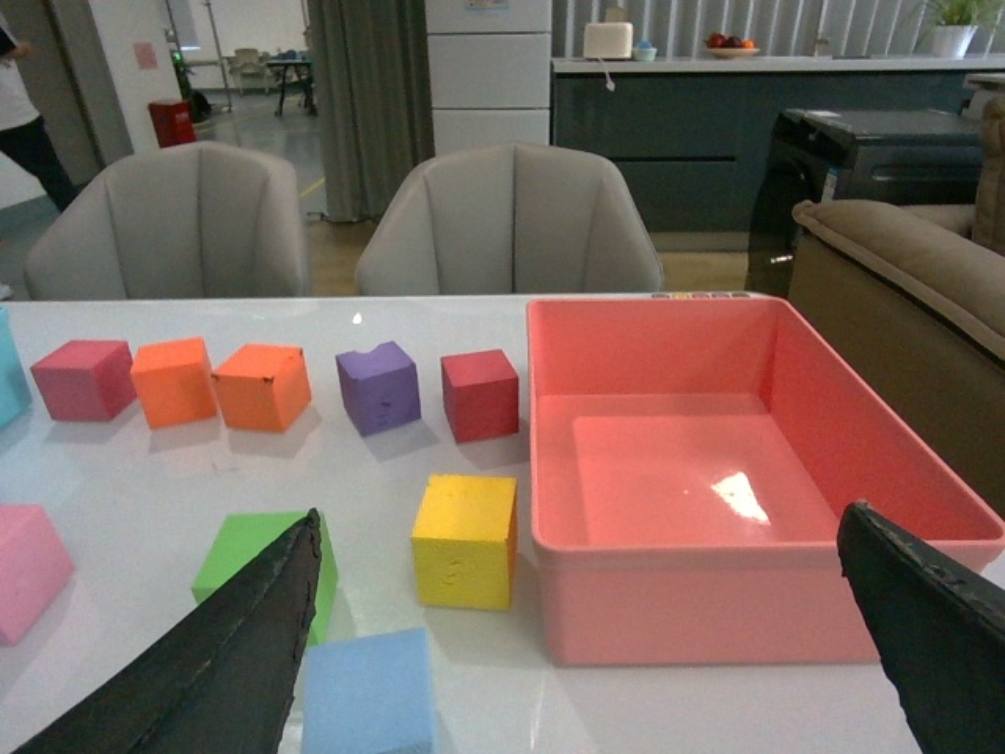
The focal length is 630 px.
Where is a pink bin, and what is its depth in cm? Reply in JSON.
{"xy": [707, 603], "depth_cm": 33.3}
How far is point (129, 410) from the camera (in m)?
0.624
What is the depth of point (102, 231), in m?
1.037
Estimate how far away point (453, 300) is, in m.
0.859
